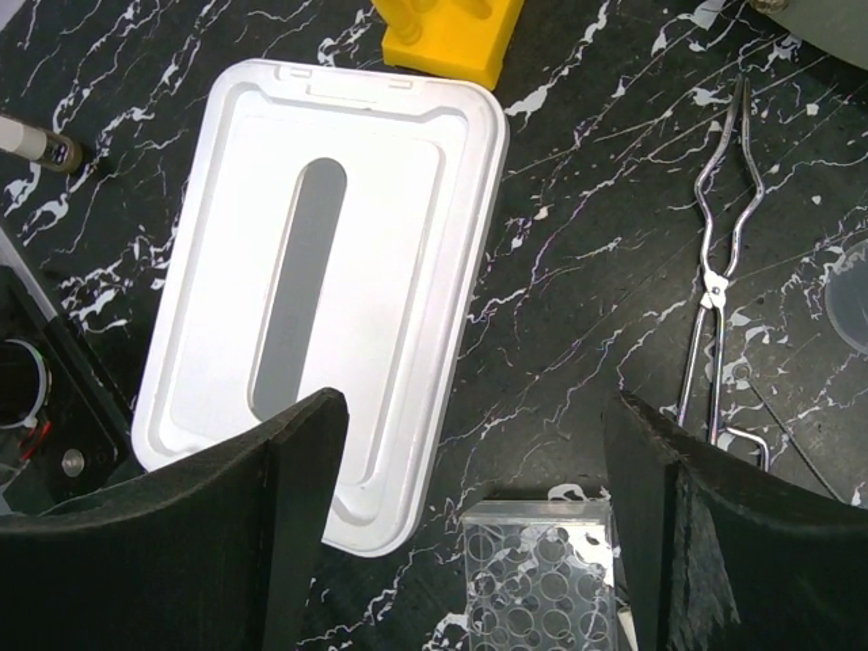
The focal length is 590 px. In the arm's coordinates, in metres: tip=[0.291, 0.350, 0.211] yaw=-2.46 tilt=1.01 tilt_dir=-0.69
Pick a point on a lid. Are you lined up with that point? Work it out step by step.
Lid: at (350, 159)
Spot straight below the gripper: (582, 398)
Error right in the image ≈ -0.138 m
Error up in the image ≈ 0.148 m
Image right, in the arm's axes = (cos(yaw), sin(yaw)) = (cos(-2.46), sin(-2.46)) = (-0.777, -0.630)
Image up, in the arm's axes = (-sin(yaw), cos(yaw)) = (0.630, -0.777)
Move = error right · image right + error up · image up = -0.138 · (-0.777, -0.630) + 0.148 · (0.630, -0.777) = (0.200, -0.028) m
Target = tip + move = (0.291, 0.350) + (0.200, -0.028) = (0.491, 0.322) m
Length of the move = √(0.200² + (-0.028)²) = 0.202 m
Lined up (within 0.02 m)? 0.202 ≥ 0.02, so no
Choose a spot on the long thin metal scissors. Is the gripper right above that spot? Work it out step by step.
Long thin metal scissors: at (714, 301)
Spot straight below the gripper: (582, 398)
Error right in the image ≈ 0.072 m
Error up in the image ≈ 0.050 m
Image right, in the arm's axes = (cos(yaw), sin(yaw)) = (cos(-2.46), sin(-2.46)) = (-0.777, -0.630)
Image up, in the arm's axes = (-sin(yaw), cos(yaw)) = (0.630, -0.777)
Move = error right · image right + error up · image up = 0.072 · (-0.777, -0.630) + 0.050 · (0.630, -0.777) = (-0.024, -0.084) m
Target = tip + move = (0.291, 0.350) + (-0.024, -0.084) = (0.267, 0.266) m
Length of the move = √((-0.024)² + (-0.084)²) = 0.087 m
Lined up (within 0.02 m)? 0.087 ≥ 0.02, so no
